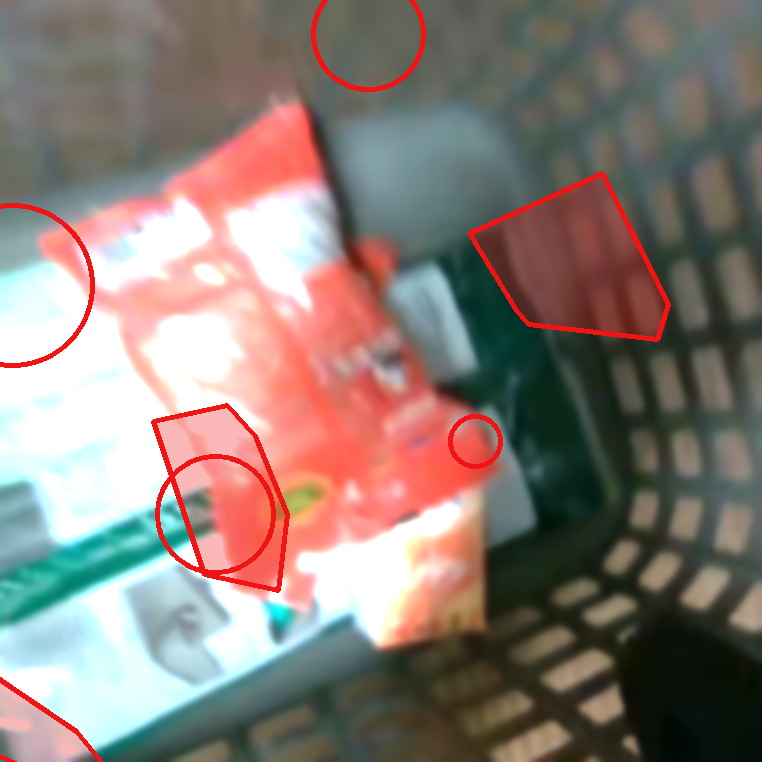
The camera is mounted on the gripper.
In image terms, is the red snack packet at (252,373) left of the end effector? yes
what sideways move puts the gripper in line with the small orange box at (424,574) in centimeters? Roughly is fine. Around 5cm right.
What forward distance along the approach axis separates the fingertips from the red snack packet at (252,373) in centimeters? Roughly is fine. The red snack packet at (252,373): 16cm.
